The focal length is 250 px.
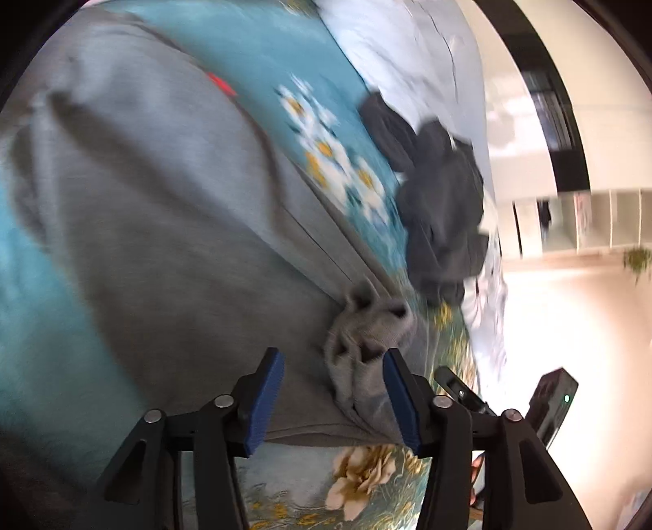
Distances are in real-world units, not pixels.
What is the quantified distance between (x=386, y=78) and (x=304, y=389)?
1.567ft

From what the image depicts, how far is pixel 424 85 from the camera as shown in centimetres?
37.8

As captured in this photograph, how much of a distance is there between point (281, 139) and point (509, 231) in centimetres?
174.4

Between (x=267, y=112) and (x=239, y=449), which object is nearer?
(x=239, y=449)

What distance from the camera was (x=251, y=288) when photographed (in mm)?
171

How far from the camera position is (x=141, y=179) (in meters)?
0.12

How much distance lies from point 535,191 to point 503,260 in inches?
24.15

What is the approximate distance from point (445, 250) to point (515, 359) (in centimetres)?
191.1

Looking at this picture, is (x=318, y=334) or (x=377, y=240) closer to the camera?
(x=318, y=334)

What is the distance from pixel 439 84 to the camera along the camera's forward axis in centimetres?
39.6

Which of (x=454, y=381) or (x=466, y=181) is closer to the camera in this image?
(x=454, y=381)

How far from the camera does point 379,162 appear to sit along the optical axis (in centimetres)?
32.7

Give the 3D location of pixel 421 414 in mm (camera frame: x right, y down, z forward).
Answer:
(30, 41, 70)

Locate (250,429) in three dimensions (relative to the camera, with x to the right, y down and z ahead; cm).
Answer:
(-2.3, 4.3, 6.5)

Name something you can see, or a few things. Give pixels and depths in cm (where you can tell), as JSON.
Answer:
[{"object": "floral teal bedspread", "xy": [261, 53]}, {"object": "gray garment", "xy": [155, 196], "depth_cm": 12.3}]

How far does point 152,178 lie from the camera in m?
0.12

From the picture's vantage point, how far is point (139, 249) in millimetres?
118

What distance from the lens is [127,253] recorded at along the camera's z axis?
0.11m
